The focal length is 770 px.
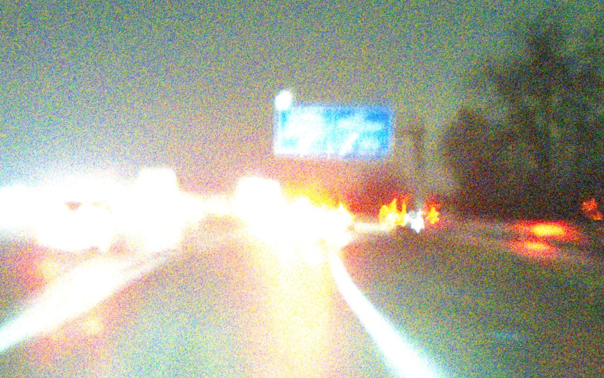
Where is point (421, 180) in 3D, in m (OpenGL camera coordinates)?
(8.48, 0.57, -55.48)

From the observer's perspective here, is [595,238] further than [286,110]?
No

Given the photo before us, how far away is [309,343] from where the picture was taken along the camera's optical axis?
8780 millimetres

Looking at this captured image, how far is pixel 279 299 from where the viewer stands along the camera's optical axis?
43.5ft

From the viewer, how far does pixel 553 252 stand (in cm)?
1814

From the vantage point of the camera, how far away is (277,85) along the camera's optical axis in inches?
2175

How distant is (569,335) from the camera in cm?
992

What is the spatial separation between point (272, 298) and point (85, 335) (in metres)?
4.51

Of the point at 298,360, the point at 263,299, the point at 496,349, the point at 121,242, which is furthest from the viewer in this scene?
the point at 121,242

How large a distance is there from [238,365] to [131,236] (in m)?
14.2

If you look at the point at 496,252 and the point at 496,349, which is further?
the point at 496,252

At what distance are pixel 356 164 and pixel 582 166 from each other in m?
21.4

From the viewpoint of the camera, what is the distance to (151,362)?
24.8 ft

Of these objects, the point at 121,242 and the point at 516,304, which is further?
the point at 121,242

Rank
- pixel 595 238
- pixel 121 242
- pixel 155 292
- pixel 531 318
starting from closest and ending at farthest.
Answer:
pixel 531 318
pixel 155 292
pixel 595 238
pixel 121 242

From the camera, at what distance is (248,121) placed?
55.2 m

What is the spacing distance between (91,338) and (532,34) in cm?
3110

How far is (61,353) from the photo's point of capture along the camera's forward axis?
25.9 feet

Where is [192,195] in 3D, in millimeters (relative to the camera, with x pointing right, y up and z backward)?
(-7742, -455, -54412)

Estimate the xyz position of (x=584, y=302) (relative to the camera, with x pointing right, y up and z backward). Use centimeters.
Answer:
(490, -187, -1368)

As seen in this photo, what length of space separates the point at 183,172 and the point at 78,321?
45.0 metres

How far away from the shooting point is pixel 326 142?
2179 inches

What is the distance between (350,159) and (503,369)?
4781 centimetres
